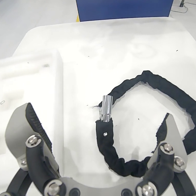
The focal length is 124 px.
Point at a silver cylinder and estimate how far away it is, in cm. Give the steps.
Location: (106, 107)
Opposite edges: (104, 121), (108, 95)
Size in the image = sqrt((108 - 104)^2 + (121 - 95)^2) = 26 px
Real size: about 4.8 cm
Depth = focal length * real size / size in the image = 124 * 4.8 / 26 = 22.9 cm
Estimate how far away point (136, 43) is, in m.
0.387
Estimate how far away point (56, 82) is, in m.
0.268
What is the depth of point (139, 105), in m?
0.261
